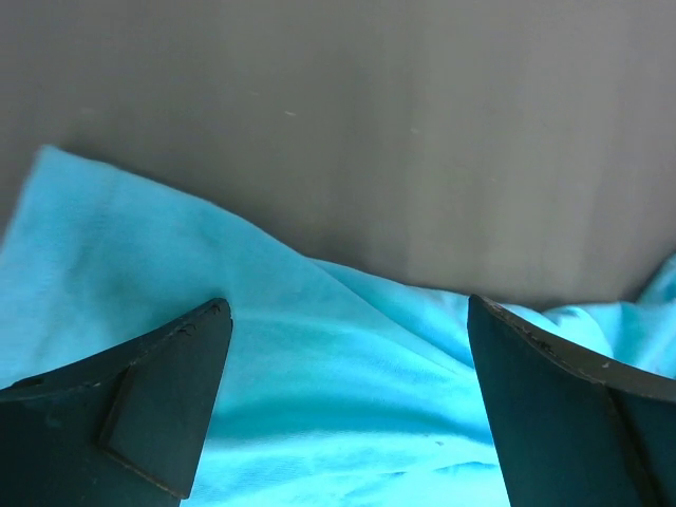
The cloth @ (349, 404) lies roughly 49 mm from the fingertips.
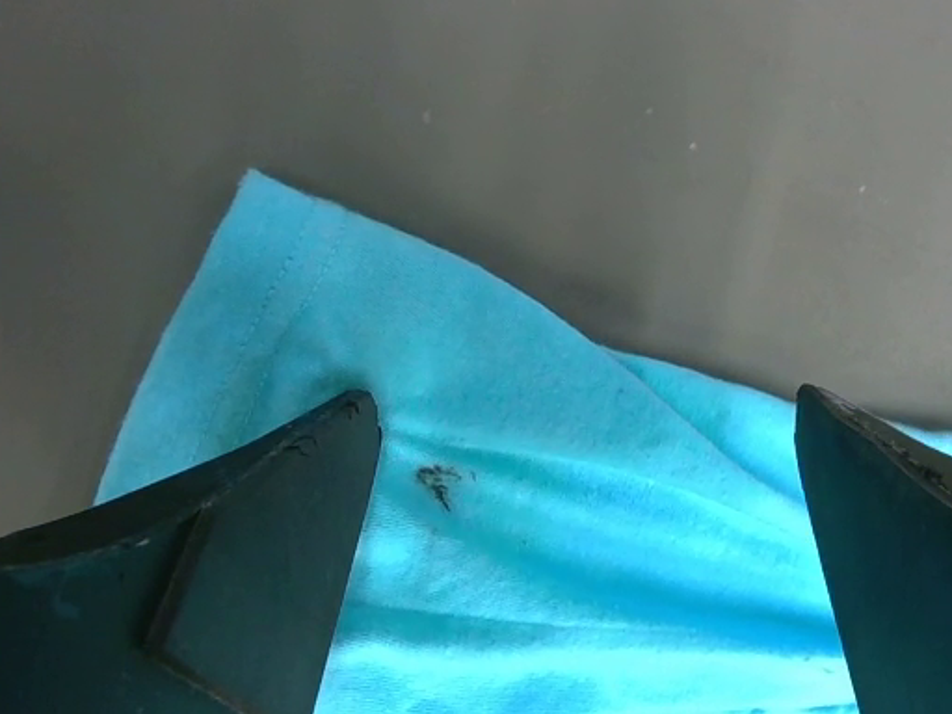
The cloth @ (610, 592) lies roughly 52 mm from the fingertips.
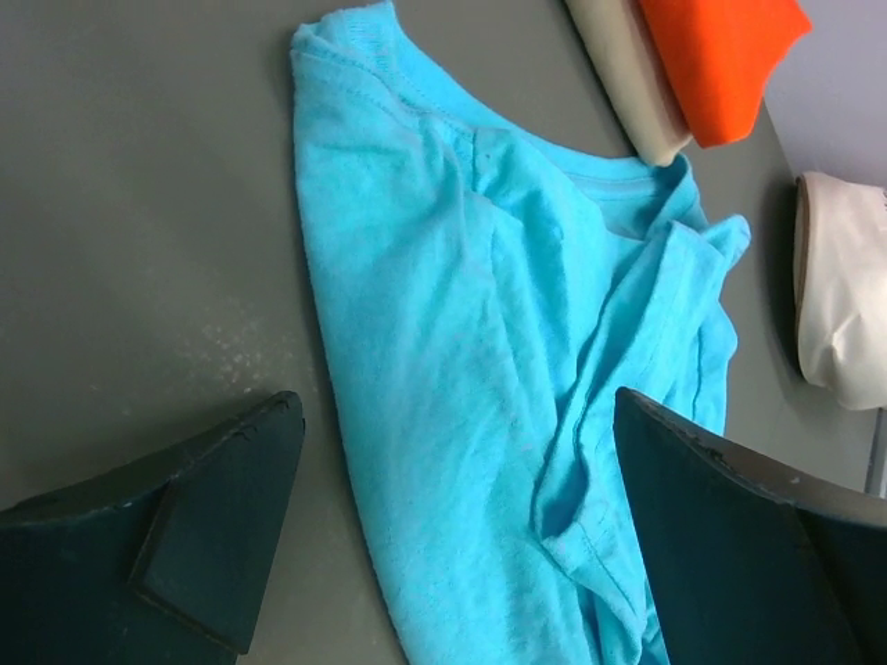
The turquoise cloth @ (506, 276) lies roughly 59 mm from the fingertips.
